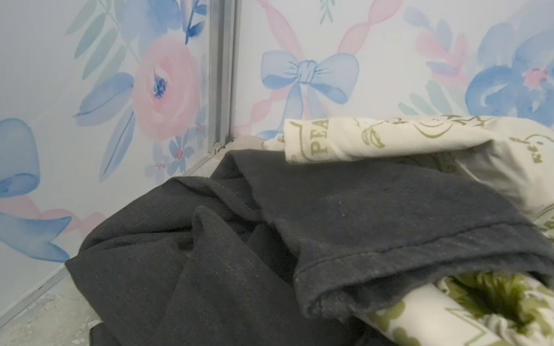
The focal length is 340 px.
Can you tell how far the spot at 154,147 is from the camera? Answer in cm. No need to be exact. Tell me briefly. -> 44 cm or so.
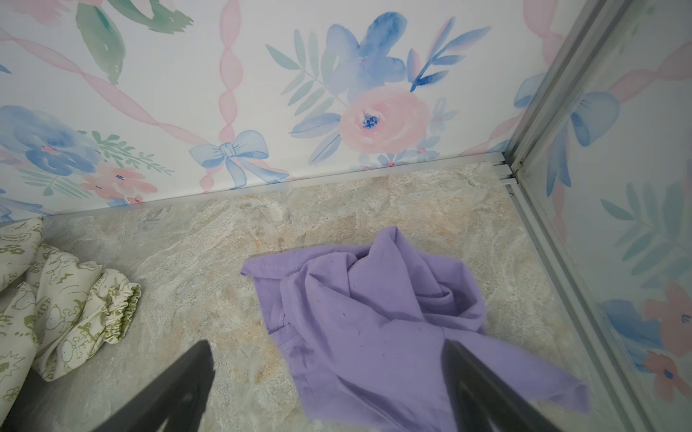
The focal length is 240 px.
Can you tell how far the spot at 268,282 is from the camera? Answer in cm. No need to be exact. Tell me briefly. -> 37 cm or so.
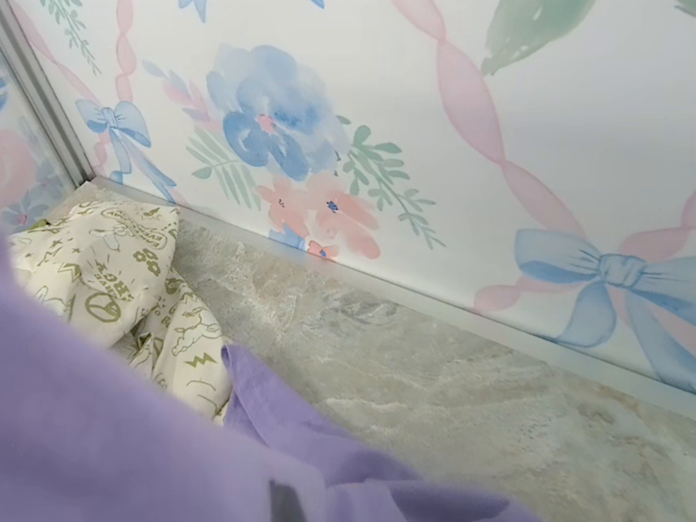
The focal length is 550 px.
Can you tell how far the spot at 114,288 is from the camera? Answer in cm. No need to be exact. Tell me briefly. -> 44 cm or so.
